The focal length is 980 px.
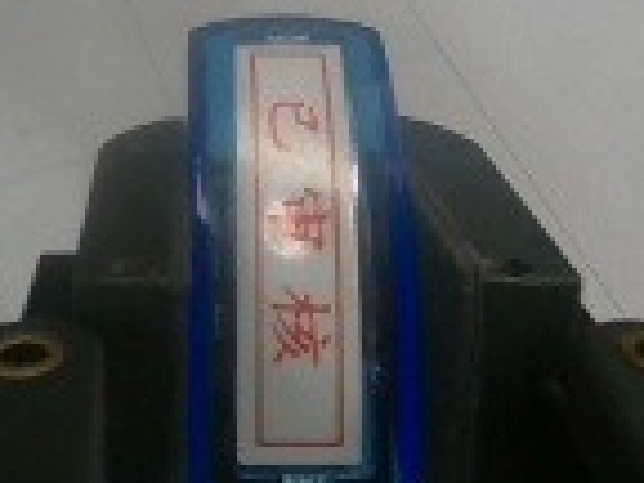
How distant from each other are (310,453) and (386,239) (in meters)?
0.02

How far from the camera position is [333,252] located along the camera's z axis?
0.09 m

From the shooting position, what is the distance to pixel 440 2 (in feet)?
1.13

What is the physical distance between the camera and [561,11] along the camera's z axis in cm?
34.1

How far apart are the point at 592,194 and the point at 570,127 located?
0.086 feet

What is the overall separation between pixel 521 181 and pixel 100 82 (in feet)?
0.47

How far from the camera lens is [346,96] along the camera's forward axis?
9.1cm

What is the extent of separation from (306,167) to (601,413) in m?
0.03

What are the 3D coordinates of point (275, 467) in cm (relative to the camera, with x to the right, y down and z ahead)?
(-0.4, 1.9, 8.3)

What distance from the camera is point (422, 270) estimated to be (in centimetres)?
8.5

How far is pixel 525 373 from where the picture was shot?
0.255 feet

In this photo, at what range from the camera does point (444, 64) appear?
0.33m

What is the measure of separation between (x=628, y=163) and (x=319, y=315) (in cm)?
23.9

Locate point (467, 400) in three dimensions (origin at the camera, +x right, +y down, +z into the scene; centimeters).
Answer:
(1.1, 1.2, 7.8)

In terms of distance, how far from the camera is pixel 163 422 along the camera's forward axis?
7.6 centimetres

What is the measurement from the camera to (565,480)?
7.7cm

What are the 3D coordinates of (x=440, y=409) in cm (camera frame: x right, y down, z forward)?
(0.9, 1.3, 8.2)
